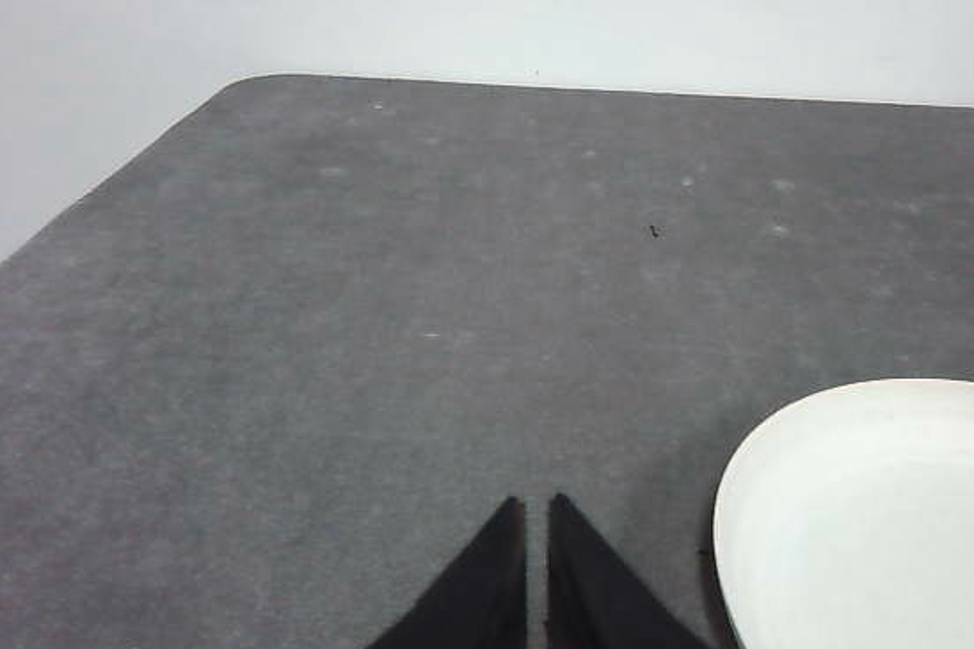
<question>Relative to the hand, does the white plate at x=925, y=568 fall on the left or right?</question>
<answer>Right, that's it.</answer>
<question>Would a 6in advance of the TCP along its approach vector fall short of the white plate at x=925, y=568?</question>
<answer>no</answer>
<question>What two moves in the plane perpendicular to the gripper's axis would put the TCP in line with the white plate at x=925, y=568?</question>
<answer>Move the gripper 5.1in to the right and 3.9in down.</answer>
